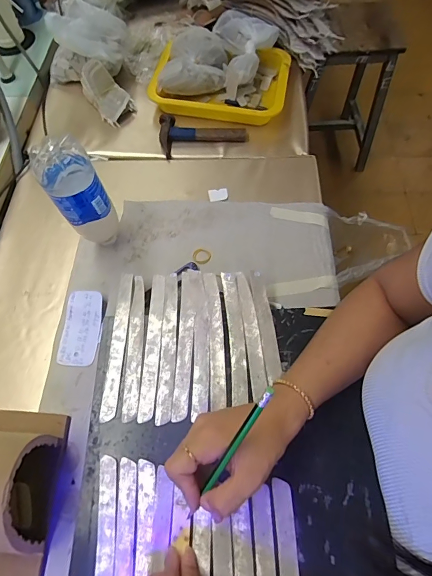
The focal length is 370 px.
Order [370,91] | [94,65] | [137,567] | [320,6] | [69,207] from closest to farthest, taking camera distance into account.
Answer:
[137,567] < [69,207] < [94,65] < [320,6] < [370,91]

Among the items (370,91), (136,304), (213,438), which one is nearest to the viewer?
(213,438)

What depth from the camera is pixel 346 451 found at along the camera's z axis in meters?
0.423

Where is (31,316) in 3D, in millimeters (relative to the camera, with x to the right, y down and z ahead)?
(-267, 41, 532)

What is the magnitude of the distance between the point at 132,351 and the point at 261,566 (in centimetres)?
25.0

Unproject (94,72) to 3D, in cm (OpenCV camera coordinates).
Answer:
(-21.5, -38.3, 62.1)

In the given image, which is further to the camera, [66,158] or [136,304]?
[136,304]

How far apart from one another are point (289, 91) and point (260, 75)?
3.46 inches

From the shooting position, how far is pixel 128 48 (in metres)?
0.725

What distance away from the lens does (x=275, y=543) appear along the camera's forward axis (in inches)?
15.23

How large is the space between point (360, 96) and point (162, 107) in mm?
1169

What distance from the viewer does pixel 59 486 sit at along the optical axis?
44.5 centimetres

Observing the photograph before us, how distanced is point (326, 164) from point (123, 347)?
4.545 feet

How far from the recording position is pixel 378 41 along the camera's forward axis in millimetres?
1127

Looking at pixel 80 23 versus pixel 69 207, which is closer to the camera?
pixel 69 207

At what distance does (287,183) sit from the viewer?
651 mm

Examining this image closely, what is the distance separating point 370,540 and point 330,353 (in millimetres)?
181

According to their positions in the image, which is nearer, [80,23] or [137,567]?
[137,567]

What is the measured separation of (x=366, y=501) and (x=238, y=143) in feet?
1.829

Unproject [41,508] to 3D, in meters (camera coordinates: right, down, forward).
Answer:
(-0.197, 0.246, 0.433)

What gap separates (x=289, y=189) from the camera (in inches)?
25.67

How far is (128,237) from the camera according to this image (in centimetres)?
57.9

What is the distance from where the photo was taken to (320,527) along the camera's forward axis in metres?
0.394
